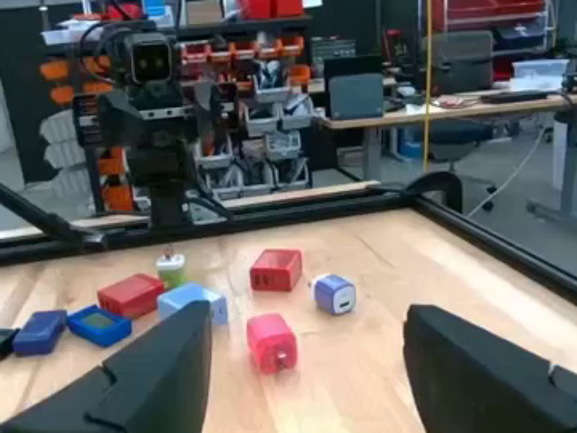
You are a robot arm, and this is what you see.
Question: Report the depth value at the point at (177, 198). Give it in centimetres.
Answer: 73.1 centimetres, roughly.

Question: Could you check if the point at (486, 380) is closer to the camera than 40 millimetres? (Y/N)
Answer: N

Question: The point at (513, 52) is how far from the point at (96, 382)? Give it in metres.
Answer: Estimated: 4.084 metres.

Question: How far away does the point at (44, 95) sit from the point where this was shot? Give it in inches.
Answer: About 152.0 inches from the camera.

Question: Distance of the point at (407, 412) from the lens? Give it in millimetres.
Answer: That's 364 millimetres.

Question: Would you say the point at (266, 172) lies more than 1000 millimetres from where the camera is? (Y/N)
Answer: Y

